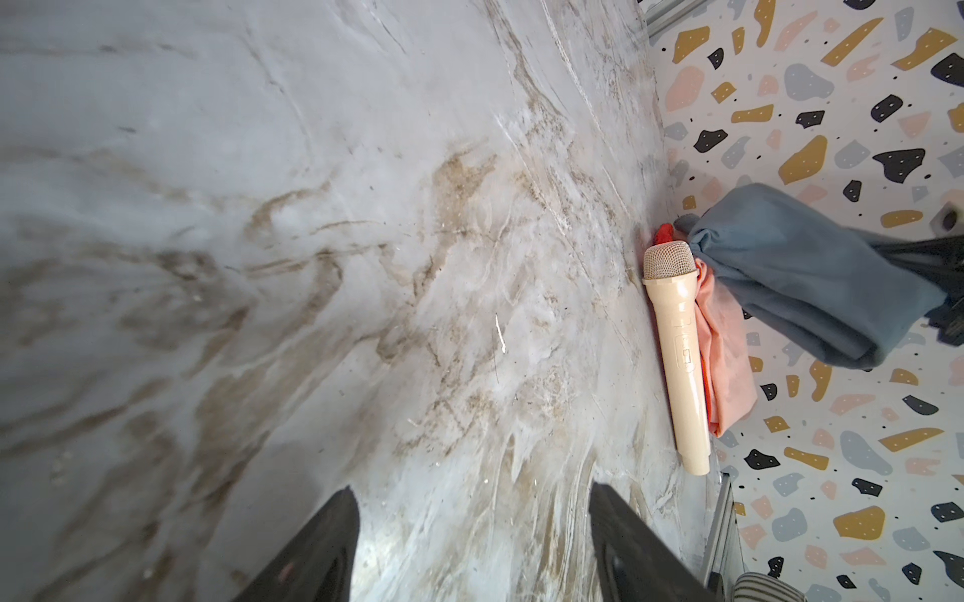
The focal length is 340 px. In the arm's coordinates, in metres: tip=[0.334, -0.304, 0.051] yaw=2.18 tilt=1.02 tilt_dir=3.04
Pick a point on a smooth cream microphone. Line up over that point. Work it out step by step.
Smooth cream microphone: pixel (668, 260)
Where the gripper would land: (395, 489)
Error right in the picture ≈ 0.274 m
Error up in the picture ≈ 0.149 m
Picture right, in the arm's axes = (cos(yaw), sin(yaw)) = (cos(2.18), sin(2.18)) = (-0.572, 0.820)
Picture up, in the arm's axes = (-sin(yaw), cos(yaw)) = (-0.820, -0.572)
Move = error right × picture right + error up × picture up = 0.274 × (-0.572, 0.820) + 0.149 × (-0.820, -0.572) = (-0.279, 0.139) m
Target = tip + move = (0.334, -0.304) + (-0.279, 0.139) = (0.055, -0.165) m
Length of the move = √((-0.279)² + 0.139²) = 0.312 m
Lined up before moving (within 0.02 m)? 0.312 ≥ 0.02, so no
